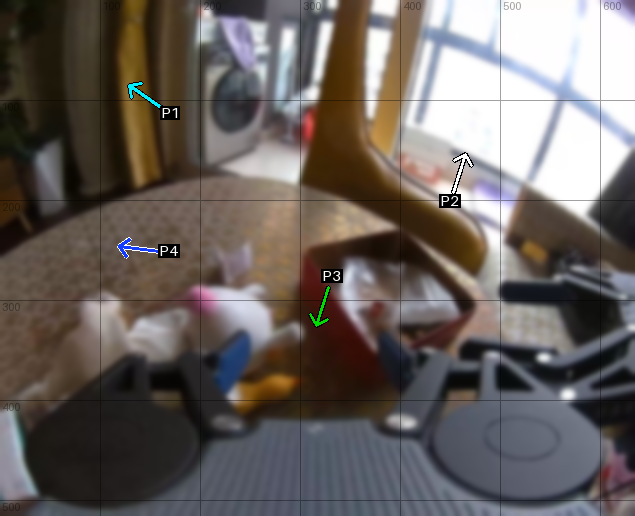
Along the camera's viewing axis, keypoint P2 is 206 cm out.
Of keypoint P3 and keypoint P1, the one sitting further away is keypoint P1.
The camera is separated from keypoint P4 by 41 cm.
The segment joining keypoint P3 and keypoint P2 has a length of 230 cm.
